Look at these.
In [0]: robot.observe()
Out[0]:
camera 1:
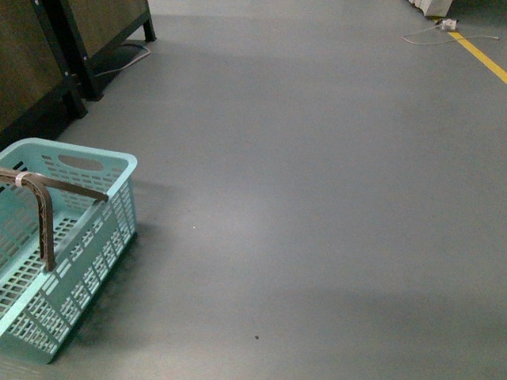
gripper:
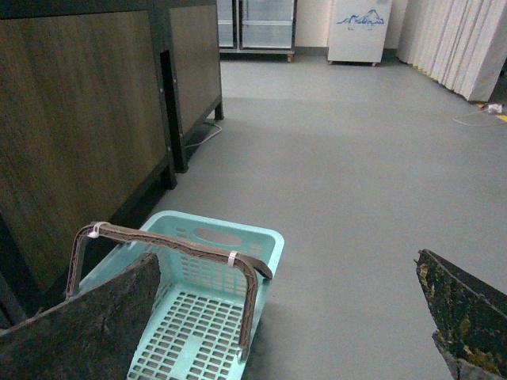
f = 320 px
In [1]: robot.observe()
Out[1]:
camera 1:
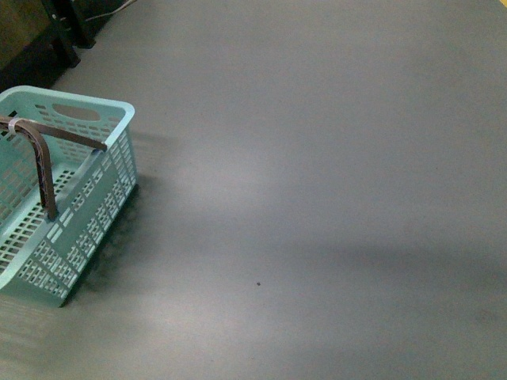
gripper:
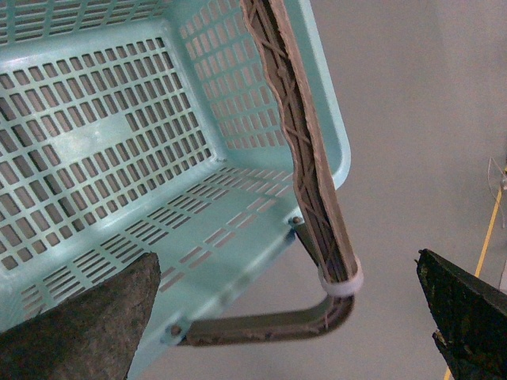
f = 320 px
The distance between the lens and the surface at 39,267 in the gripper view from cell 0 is 53.7 cm.
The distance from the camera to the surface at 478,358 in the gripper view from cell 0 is 7.7 cm.
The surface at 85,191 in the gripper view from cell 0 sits 65.0 cm from the camera.
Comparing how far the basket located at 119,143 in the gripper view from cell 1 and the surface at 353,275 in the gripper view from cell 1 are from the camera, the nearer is the surface at 353,275 in the gripper view from cell 1.
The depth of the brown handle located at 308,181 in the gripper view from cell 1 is 13.7 cm.
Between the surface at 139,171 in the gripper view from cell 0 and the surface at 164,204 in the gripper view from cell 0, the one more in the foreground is the surface at 139,171 in the gripper view from cell 0.
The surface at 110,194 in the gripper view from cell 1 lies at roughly 36.9 cm from the camera.
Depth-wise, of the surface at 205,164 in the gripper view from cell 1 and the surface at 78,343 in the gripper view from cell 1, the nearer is the surface at 78,343 in the gripper view from cell 1.
